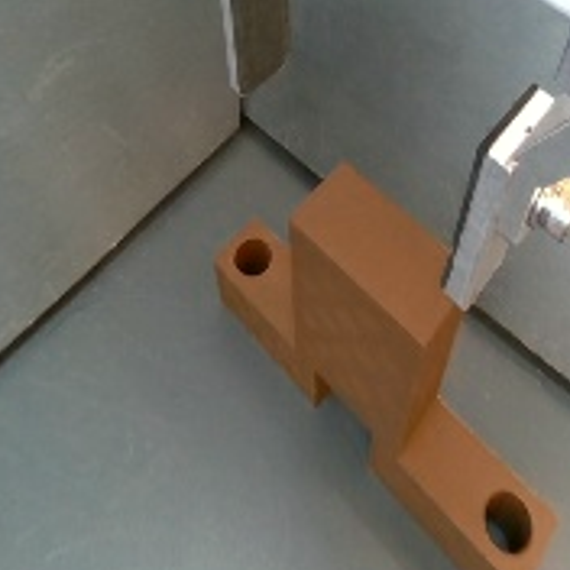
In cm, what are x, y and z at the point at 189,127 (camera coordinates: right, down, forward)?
(-6.0, -7.5, 32.5)

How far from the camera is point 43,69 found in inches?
10.31

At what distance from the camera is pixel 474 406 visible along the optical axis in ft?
0.832

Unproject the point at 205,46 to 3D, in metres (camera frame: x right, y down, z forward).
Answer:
(-0.051, -0.116, 0.328)

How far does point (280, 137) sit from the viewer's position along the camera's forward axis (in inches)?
13.25

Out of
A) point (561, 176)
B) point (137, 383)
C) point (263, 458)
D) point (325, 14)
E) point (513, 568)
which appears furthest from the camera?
point (325, 14)

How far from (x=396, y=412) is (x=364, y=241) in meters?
0.053

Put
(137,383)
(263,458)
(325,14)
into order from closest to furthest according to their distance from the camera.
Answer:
(263,458)
(137,383)
(325,14)

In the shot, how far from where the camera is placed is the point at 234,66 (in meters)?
0.162

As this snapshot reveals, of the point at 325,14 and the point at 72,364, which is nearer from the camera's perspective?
the point at 72,364

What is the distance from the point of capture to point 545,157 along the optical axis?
9.6cm

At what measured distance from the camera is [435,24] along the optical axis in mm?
274

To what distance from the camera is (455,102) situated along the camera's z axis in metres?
0.272

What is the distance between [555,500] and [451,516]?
0.067 m

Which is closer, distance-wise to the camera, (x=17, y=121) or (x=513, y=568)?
(x=513, y=568)

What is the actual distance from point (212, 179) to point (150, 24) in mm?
79

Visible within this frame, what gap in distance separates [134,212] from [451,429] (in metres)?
0.202

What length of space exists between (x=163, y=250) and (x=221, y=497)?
120 millimetres

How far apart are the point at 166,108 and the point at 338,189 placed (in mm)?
167

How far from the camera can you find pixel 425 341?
15.7 centimetres

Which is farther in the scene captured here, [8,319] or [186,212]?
[186,212]

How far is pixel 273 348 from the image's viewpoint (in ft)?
0.861

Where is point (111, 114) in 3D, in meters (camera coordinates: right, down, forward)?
(-0.099, -0.073, 0.294)
